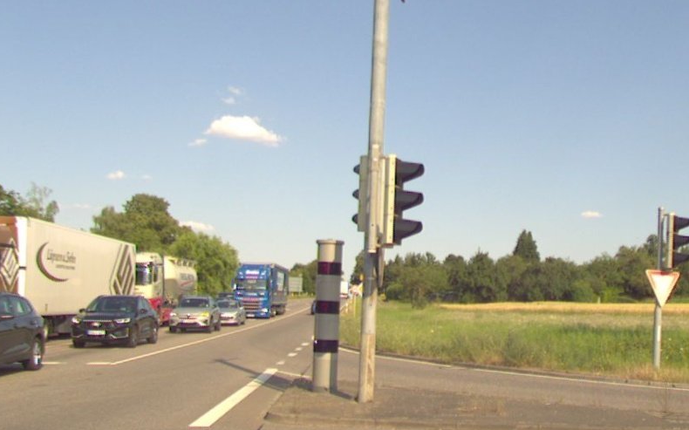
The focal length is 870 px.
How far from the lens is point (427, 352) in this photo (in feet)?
79.2

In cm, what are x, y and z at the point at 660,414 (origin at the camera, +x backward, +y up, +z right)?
(-1250, -289, 472)

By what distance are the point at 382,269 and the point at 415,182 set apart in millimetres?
1465

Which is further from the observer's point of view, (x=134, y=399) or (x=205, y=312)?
(x=205, y=312)

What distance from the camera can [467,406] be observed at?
12.6m

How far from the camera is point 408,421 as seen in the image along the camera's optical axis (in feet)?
35.4

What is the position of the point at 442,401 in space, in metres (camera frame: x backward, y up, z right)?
(-13.35, -2.84, 1.54)

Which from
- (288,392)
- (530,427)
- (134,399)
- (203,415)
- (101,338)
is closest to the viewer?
(530,427)

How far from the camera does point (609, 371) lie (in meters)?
19.0

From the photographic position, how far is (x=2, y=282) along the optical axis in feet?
86.6

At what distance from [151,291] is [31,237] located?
1512cm

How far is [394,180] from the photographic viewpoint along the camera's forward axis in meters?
11.2

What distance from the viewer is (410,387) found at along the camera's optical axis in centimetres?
1676

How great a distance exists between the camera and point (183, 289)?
1991 inches

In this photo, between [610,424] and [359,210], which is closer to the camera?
[610,424]

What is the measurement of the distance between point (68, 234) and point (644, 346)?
20.5 m

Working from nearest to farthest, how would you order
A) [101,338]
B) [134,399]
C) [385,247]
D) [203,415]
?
1. [385,247]
2. [203,415]
3. [134,399]
4. [101,338]

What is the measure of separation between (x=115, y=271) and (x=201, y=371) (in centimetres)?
1884

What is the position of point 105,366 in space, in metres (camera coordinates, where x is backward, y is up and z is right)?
(-21.66, -3.64, -5.84)

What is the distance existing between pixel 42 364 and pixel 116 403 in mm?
6427

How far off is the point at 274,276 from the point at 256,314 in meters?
4.00

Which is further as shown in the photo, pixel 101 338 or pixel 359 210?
pixel 101 338

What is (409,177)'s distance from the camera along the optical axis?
36.9 ft
